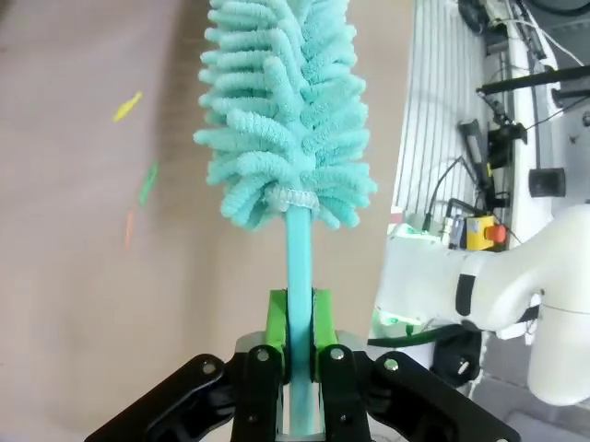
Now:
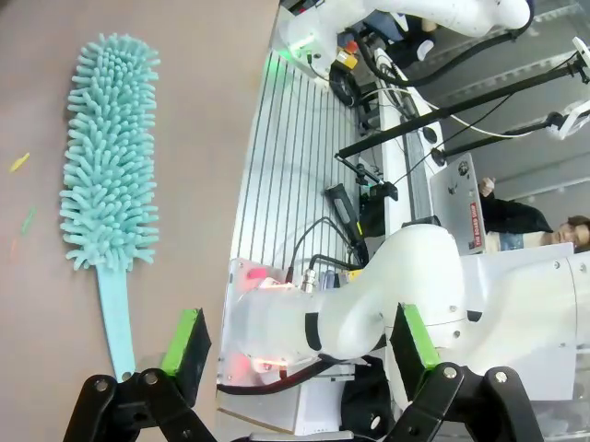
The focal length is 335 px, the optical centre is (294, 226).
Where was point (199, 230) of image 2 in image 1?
hidden
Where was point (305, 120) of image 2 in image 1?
[438, 44]
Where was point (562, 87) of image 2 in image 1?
out of view
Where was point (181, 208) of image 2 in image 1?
hidden
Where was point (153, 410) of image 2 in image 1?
on the gripper
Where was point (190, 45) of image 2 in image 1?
out of view
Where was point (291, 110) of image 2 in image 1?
[425, 32]
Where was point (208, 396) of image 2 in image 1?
hidden
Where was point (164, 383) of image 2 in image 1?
on the gripper
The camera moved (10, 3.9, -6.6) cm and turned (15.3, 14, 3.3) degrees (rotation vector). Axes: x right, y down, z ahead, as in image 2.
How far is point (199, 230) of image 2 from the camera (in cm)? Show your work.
Match in image 1: hidden, so can't triangulate
Depth ≈ 40.8 cm
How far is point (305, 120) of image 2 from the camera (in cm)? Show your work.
Match in image 1: (438, 44)
Lens distortion: too large to triangulate
Depth ≈ 80.0 cm
